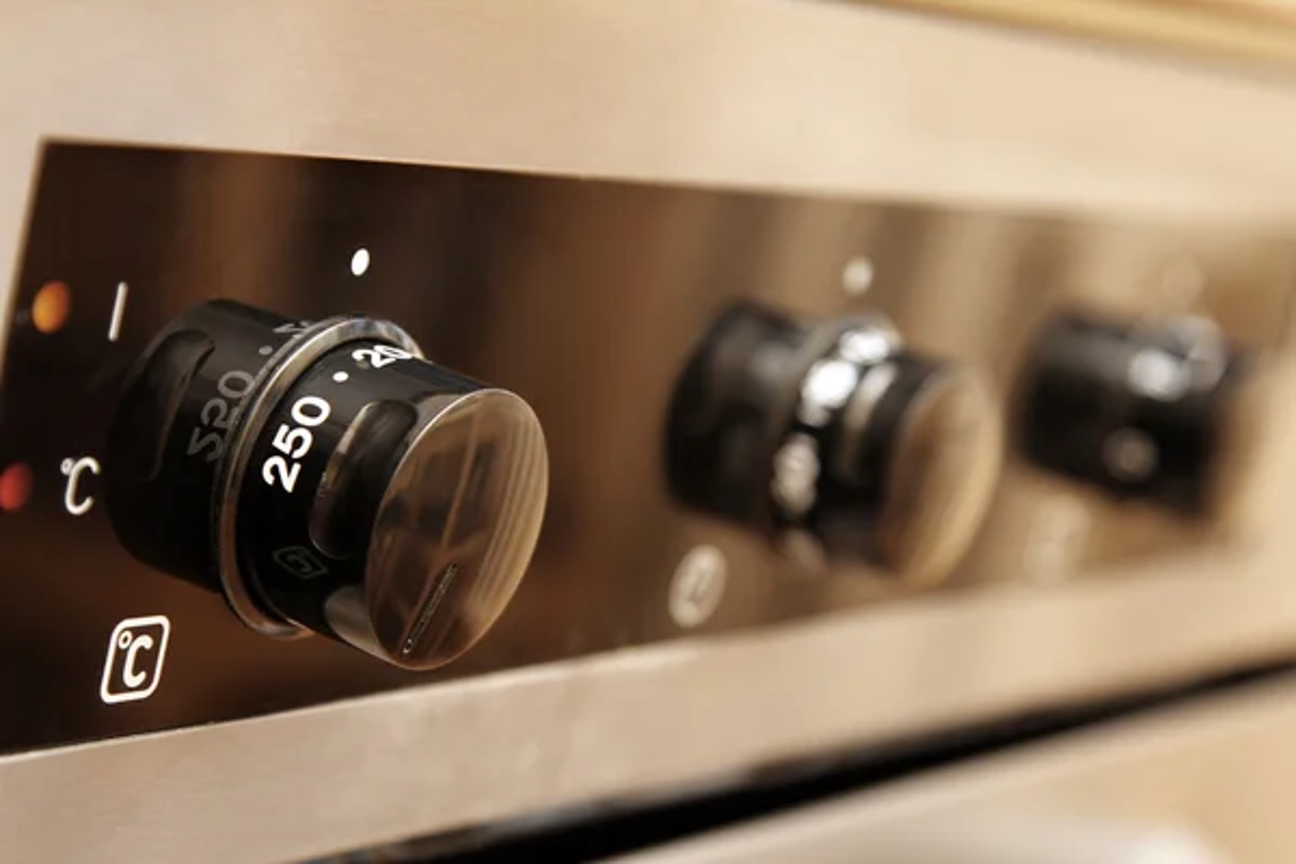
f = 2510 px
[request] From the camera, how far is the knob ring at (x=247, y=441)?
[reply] approximately 37.1 cm
